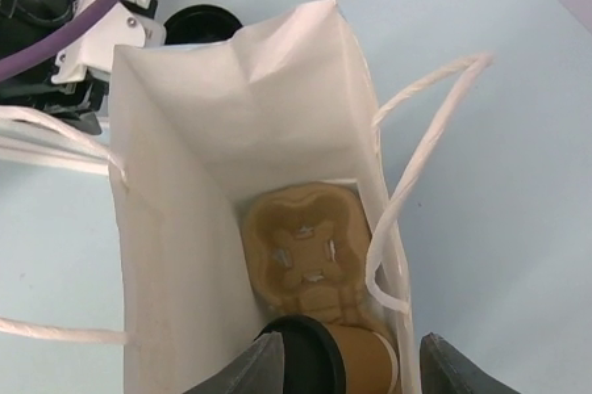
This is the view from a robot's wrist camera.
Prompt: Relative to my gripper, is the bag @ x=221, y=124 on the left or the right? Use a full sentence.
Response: Relative to my fingers, the bag @ x=221, y=124 is on my left.

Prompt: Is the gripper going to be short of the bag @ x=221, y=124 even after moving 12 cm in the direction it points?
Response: Yes

